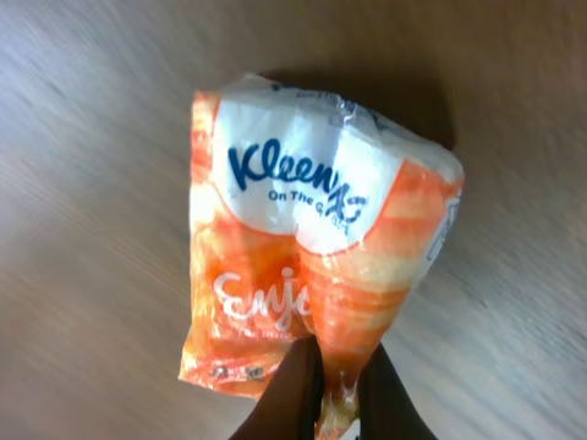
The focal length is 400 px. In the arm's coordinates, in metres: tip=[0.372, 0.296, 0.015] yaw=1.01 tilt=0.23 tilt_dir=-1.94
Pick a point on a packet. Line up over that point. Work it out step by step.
Packet: pixel (291, 139)
Going straight down, the gripper lands at: (346, 309)
Gap right in the picture ≈ -0.007 m
Gap up in the picture ≈ 0.054 m
Picture right, in the arm's axes = (cos(yaw), sin(yaw)) = (cos(1.01), sin(1.01)) = (0.532, 0.847)
Picture up, in the arm's axes = (-sin(yaw), cos(yaw)) = (-0.847, 0.532)
Move = gap right · picture right + gap up · picture up = -0.007 · (0.532, 0.847) + 0.054 · (-0.847, 0.532) = (-0.049, 0.023) m
New position = tip + move = (0.372, 0.296) + (-0.049, 0.023) = (0.323, 0.319) m
Distance to move = √((-0.049)² + 0.023²) = 0.054 m
Lined up before the move (within 0.02 m)? 0.054 ≥ 0.02, so no
